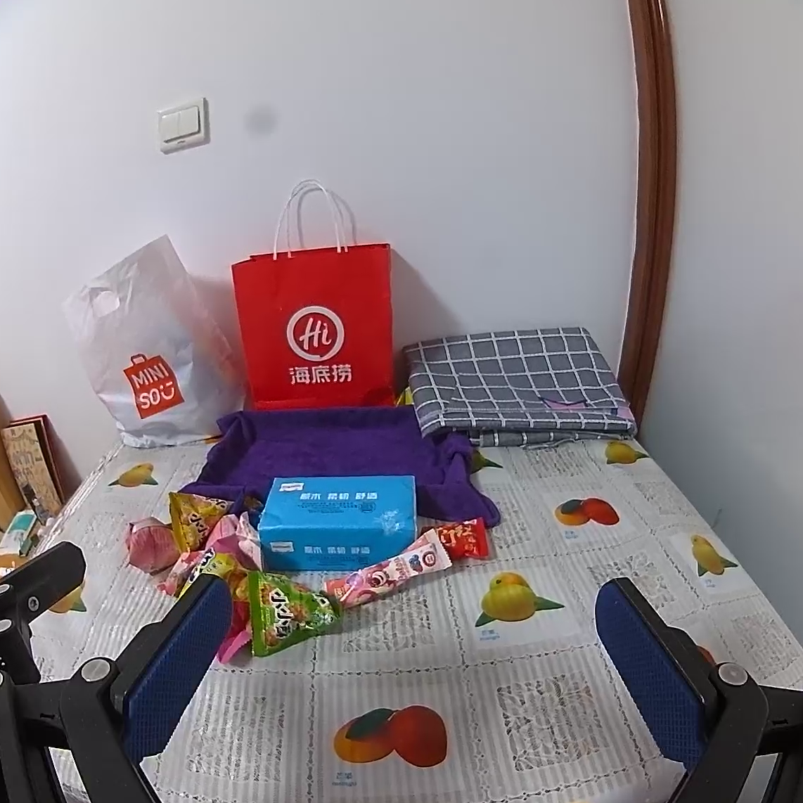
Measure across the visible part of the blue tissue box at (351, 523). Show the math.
True span ~ 15.3 cm
Opposite edges: (259, 525), (415, 523)
Span in pixels = sqrt((415 - 259)**2 + (525 - 523)**2) = 156 px
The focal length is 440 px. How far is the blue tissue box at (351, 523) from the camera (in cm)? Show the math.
Distance = focal length * true span / span in pixels = 440 * 15.3 / 156 = 43.2 cm
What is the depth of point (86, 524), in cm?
46.2
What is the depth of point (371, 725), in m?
0.282
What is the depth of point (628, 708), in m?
0.278
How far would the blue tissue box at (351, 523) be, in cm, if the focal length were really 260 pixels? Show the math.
Distance = focal length * true span / span in pixels = 260 * 15.3 / 156 = 25.5 cm
